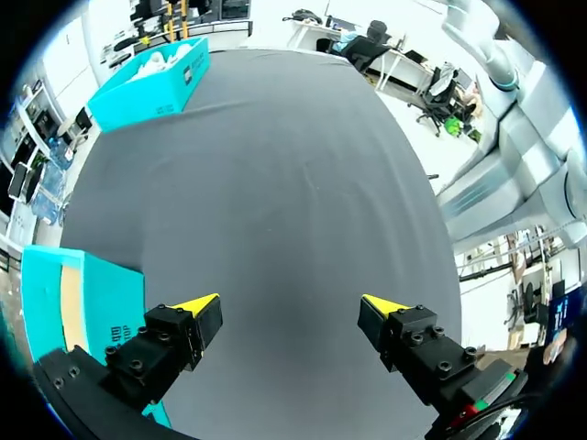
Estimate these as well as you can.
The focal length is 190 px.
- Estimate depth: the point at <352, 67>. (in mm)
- 683 mm
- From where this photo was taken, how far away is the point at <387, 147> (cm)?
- 44.5 cm
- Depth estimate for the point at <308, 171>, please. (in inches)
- 14.2 in
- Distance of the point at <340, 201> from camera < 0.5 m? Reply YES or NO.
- YES
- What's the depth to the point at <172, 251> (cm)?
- 26.3 cm
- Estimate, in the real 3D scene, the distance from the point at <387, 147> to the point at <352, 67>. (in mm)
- 614 mm
